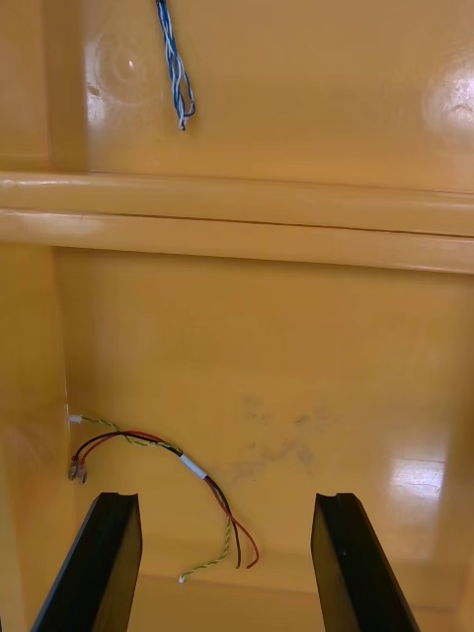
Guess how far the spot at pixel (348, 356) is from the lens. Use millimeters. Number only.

246

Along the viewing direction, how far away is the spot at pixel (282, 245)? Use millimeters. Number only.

166

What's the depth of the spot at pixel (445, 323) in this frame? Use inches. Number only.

9.3

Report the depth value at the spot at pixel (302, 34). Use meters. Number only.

0.197

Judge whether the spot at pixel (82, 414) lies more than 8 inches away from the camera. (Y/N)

Y

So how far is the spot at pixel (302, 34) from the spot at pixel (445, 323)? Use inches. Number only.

7.1

